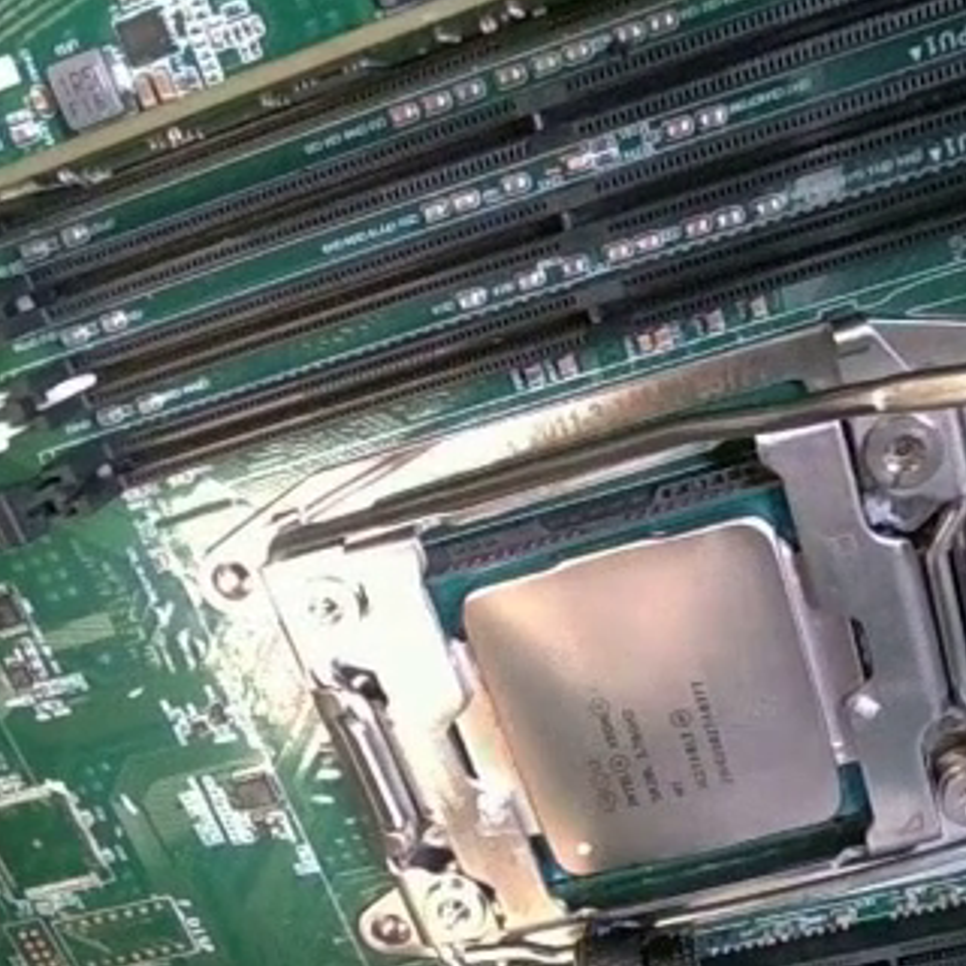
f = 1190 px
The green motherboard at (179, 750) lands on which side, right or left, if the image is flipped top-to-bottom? left
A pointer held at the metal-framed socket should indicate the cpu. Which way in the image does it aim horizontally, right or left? left
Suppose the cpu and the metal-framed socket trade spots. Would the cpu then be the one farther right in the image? yes
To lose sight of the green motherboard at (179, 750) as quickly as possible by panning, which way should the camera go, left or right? right
